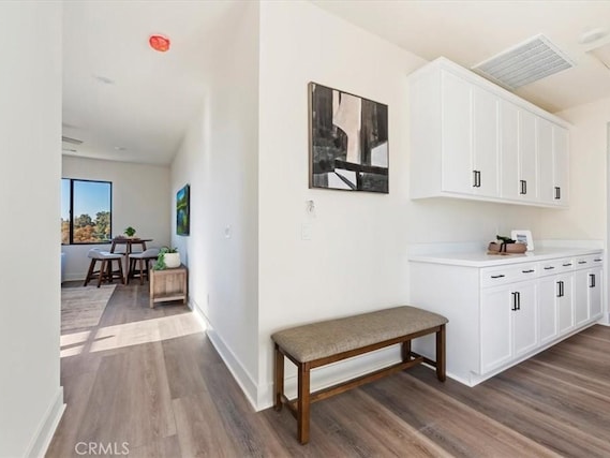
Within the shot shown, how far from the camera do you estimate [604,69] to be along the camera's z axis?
264cm

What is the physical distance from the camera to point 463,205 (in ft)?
9.26

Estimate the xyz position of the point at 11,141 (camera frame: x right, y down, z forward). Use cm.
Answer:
(-117, -35, 118)

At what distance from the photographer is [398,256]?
2358 millimetres

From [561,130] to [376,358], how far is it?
340cm

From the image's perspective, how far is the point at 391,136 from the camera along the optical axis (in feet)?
7.61

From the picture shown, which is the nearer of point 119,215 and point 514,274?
point 514,274

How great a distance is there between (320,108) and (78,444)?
7.50 ft

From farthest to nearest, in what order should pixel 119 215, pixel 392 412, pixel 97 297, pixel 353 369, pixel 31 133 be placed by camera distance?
pixel 119 215 → pixel 97 297 → pixel 353 369 → pixel 392 412 → pixel 31 133

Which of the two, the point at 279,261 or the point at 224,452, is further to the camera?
the point at 279,261

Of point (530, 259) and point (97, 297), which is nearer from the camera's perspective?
point (530, 259)

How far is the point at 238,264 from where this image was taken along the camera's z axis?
2.12 meters

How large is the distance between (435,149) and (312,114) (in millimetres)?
1016

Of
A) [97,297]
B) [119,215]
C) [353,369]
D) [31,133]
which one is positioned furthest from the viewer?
[119,215]

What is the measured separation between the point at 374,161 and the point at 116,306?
13.1 ft

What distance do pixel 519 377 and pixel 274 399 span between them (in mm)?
1788

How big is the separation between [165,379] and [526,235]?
3.55m

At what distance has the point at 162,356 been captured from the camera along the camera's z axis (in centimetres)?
247

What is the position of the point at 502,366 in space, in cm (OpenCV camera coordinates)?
(147, 102, 211)

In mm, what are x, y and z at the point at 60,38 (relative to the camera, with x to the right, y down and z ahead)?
(-1438, -1125, 1735)

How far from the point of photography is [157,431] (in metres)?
1.55

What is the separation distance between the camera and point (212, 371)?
221 cm

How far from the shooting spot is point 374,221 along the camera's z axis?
7.27 feet
